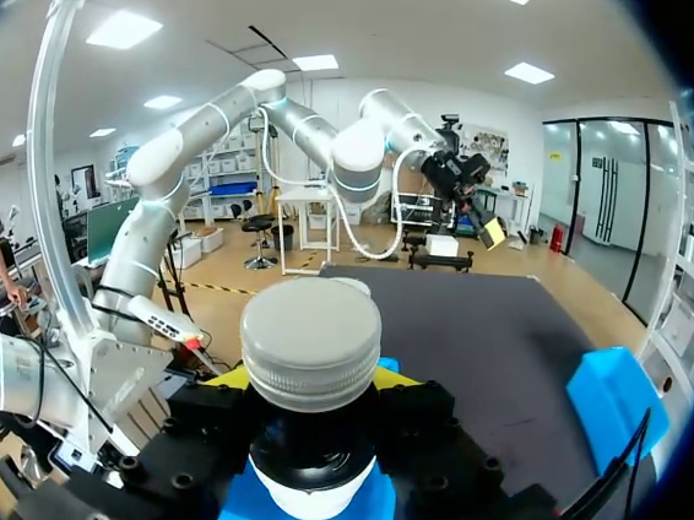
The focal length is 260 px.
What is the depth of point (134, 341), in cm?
37.6
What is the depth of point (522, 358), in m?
0.34
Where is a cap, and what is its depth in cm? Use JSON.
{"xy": [310, 329], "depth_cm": 7.6}
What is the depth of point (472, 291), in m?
0.57
